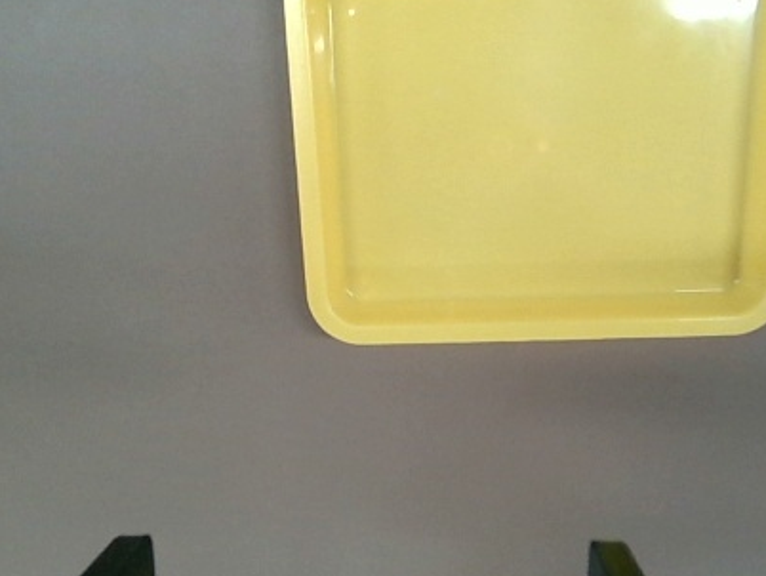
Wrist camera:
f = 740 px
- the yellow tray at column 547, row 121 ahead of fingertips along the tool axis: 358 millimetres.
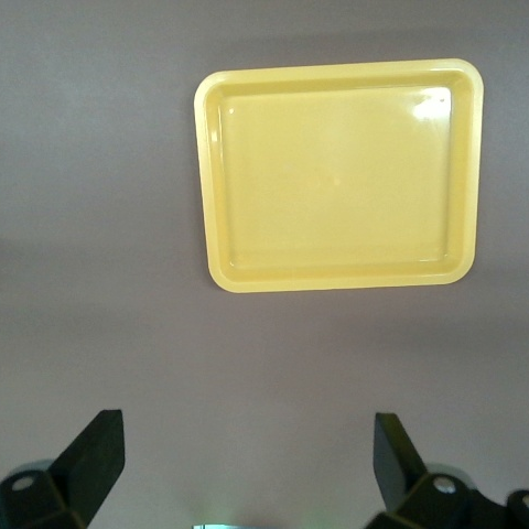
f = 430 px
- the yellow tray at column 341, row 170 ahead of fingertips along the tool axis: 388 millimetres.
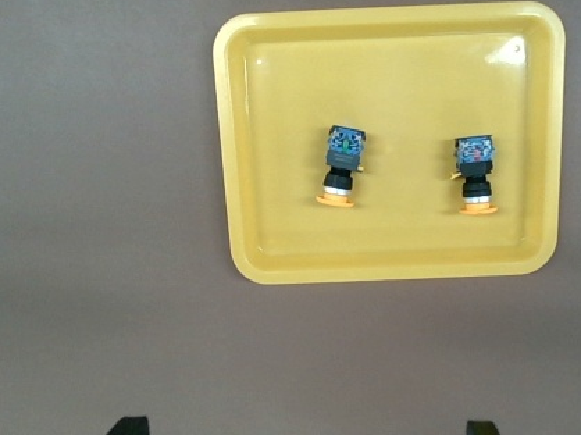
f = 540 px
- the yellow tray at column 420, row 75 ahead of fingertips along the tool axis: 397 millimetres.
